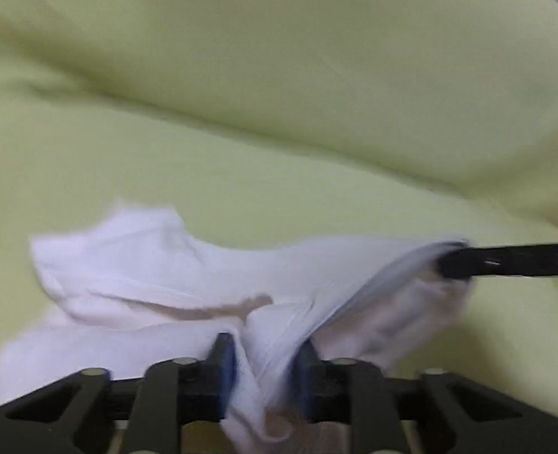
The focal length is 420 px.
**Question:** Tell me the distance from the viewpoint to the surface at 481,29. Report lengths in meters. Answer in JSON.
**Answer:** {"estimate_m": 0.482}

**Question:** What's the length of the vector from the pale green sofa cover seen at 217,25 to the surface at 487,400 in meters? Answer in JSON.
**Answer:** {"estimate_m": 0.490}

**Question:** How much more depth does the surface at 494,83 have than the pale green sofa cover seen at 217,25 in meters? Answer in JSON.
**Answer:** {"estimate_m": 0.081}

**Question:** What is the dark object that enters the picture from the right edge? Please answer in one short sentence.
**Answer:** It is a slender black implement, possibly part of another gripper.

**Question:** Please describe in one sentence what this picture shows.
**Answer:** A black robotic gripper is holding a piece of white cloth above a pale green surface, while another dark implement touches the cloth from the right.

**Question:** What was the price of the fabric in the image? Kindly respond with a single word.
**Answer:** Unknown

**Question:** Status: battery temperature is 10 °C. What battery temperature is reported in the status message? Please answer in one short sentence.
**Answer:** The reported battery temperature is 10 °C.

